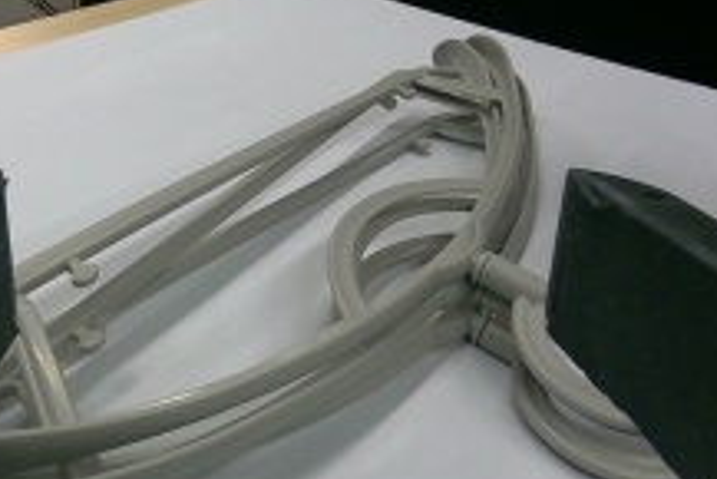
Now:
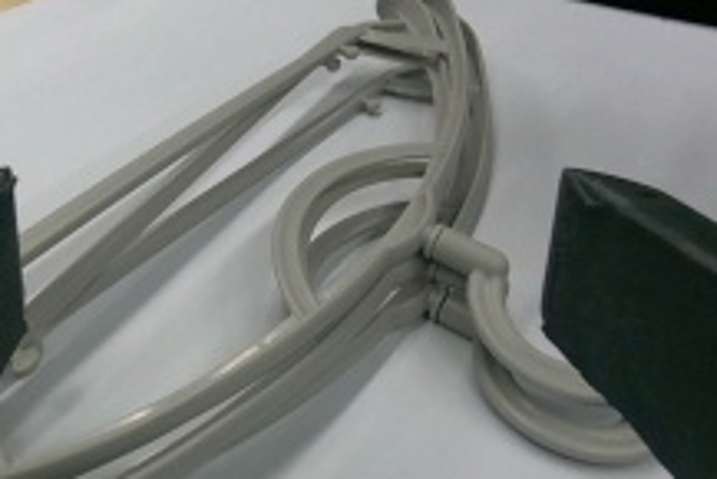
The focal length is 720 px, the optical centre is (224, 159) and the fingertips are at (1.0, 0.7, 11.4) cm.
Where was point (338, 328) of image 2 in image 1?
[387, 337]
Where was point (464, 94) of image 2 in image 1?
[516, 138]
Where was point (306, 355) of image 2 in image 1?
[355, 357]
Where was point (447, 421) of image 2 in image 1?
[485, 436]
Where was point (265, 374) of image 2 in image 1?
[317, 369]
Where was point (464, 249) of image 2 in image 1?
[510, 275]
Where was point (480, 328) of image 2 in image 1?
[524, 351]
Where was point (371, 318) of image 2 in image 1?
[416, 335]
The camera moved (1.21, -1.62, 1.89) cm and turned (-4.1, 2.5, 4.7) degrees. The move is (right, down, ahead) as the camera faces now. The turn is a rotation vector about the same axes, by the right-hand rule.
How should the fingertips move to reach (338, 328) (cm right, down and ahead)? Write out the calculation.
Same point in image 1: (387, 337)
Lens distortion: small
Without the rotation = (387, 337) rotated by (4.1, -2.5, -4.7) degrees = (364, 270)
Shift in y = 270 - 328 = -58 px
Pixels from centre = 270 - 159 = 111 px
Depth = (focal length * move down - pixels from centre * move ahead) / shift = (720 * (-1.62) - 111 * 1.89) / (-58) = (-1166.4 - 209.79) / (-58) = -1376.19 / (-58) = 23.7 cm
Right of the camera = (x - centre x) * depth / focal length = (338 - 224) * 23.7 / 720 = 3.8 cm
Down from the camera = (y - centre y) * depth / focal length = (328 - 159) * 23.7 / 720 = 5.6 cm
Offset = (right, down, depth) - fingertips = (3.8, 5.6, 23.7) - (1.0, 0.7, 11.4) = (2.8, 4.9, 12.3) cm
Would closing now pinch that exact spot? no
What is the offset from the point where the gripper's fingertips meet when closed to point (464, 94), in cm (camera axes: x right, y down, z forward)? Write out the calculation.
Same point in image 1: (516, 138)
Lens distortion: small
Without the rotation = (516, 138) rotated by (4.1, -2.5, -4.7) degrees = (477, 65)
Shift in y = 65 - 94 = -29 px
Pixels from centre = 65 - 159 = -94 px
Depth = (focal length * move down - pixels from centre * move ahead) / shift = (720 * (-1.62) - (-94) * 1.89) / (-29) = (-1166.4 - (-177.66)) / (-29) = -988.74 / (-29) = 34.1 cm
Right of the camera = (x - centre x) * depth / focal length = (464 - 224) * 34.1 / 720 = 11.4 cm
Down from the camera = (y - centre y) * depth / focal length = (94 - 159) * 34.1 / 720 = -3.1 cm
Offset = (right, down, depth) - fingertips = (11.4, -3.1, 34.1) - (1.0, 0.7, 11.4) = (10.4, -3.8, 22.7) cm
Would closing now pinch that exact spot? no
